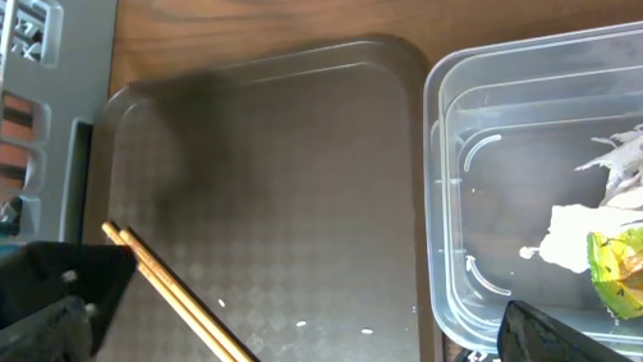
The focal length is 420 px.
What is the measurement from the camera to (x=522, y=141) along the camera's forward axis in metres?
0.272

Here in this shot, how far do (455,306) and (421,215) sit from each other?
108 millimetres

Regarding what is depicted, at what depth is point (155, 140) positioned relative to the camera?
36.6 centimetres

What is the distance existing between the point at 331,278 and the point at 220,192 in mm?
115

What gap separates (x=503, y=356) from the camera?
98 mm

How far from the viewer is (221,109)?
0.350 meters

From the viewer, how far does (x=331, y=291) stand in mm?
295

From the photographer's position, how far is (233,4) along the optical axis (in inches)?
14.46

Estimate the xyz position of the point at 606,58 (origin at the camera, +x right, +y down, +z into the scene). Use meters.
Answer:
(0.127, -0.055, 0.195)

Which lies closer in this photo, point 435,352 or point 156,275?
point 435,352

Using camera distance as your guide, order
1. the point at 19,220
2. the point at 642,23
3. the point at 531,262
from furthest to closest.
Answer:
the point at 19,220, the point at 531,262, the point at 642,23

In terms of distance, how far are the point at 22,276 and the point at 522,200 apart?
27.9 cm

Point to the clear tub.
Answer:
(453, 186)

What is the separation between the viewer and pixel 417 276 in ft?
0.915

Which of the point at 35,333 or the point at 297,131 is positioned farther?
the point at 297,131

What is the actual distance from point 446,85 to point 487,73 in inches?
0.99

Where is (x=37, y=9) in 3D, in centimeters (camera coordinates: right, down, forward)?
(-24.7, -14.9, 34.0)

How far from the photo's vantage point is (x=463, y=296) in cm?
25.8
